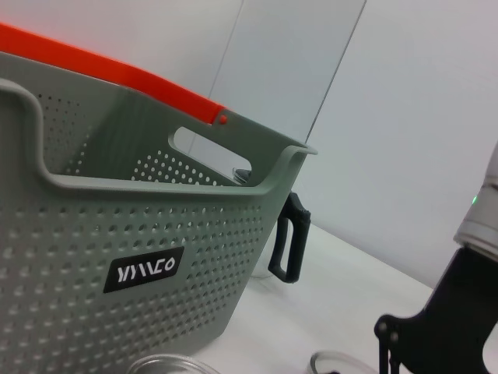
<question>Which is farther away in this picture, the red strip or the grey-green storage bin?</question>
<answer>The grey-green storage bin, I'd say.</answer>
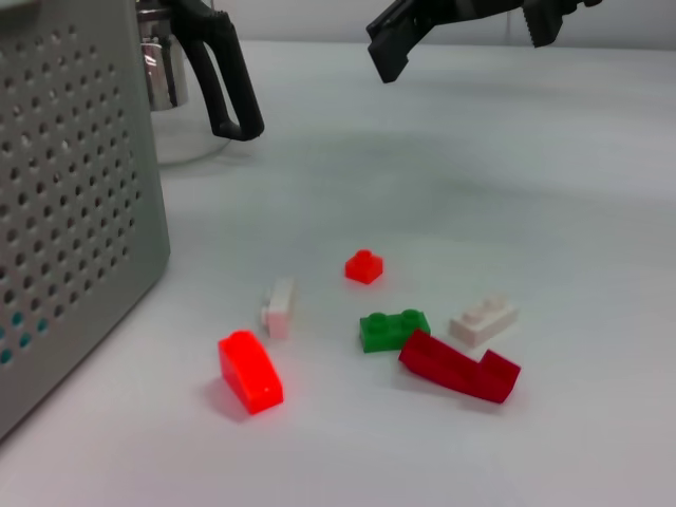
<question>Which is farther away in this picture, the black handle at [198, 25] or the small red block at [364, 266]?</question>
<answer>The black handle, I'd say.</answer>
